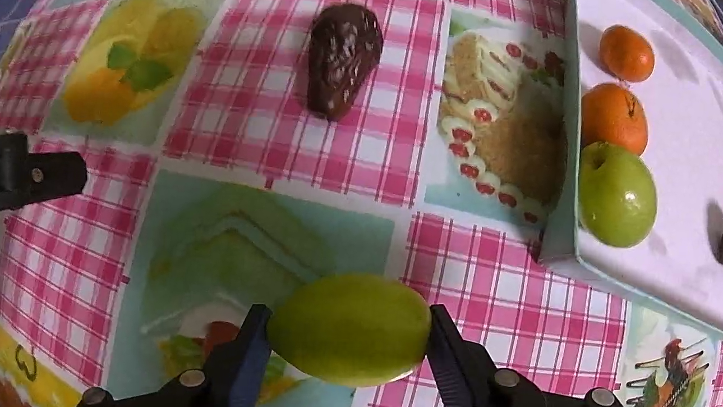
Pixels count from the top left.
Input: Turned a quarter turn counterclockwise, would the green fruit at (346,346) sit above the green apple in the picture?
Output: no
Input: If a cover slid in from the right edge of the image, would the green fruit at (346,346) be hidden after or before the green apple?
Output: after
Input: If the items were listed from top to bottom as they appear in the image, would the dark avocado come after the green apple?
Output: no
